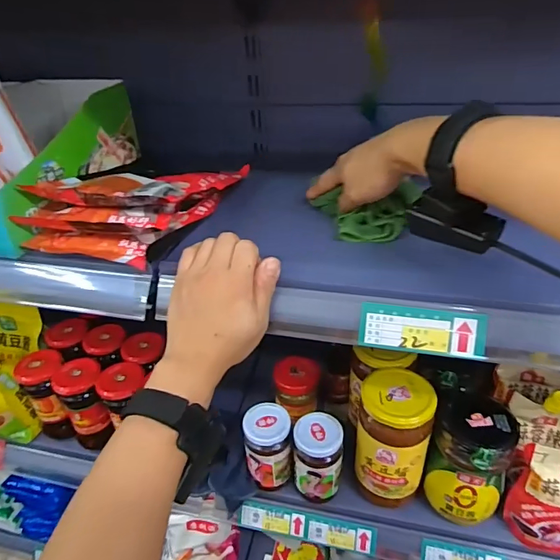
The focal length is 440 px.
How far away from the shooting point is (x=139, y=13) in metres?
0.548

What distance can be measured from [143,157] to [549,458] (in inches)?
24.60

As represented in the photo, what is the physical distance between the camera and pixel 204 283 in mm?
374

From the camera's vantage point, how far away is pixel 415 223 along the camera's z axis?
36.5cm

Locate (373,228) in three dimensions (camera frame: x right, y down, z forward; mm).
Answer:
(95, -52, 449)

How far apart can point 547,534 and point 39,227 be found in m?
0.658

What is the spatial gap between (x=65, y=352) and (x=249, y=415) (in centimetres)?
33.3

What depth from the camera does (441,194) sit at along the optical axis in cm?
34.2

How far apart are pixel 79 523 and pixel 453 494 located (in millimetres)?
418

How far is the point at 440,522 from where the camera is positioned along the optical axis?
0.551 metres

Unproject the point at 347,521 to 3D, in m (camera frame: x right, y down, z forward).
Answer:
(0.086, 0.310, 0.570)

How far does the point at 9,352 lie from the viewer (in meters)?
0.719

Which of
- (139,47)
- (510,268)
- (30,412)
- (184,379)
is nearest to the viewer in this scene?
(184,379)

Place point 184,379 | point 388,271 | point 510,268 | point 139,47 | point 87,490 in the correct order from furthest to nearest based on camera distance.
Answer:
point 139,47 > point 388,271 > point 510,268 > point 184,379 > point 87,490

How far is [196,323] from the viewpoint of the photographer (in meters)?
0.365

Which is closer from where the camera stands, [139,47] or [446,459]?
[446,459]

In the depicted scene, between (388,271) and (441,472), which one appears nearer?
(388,271)

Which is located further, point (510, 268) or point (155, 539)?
point (510, 268)

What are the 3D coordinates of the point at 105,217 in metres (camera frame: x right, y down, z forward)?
(-0.167, -0.060, 0.426)

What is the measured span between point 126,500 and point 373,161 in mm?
324

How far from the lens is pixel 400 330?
0.366 metres

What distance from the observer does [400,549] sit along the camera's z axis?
27.53 inches

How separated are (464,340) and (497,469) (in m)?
0.234
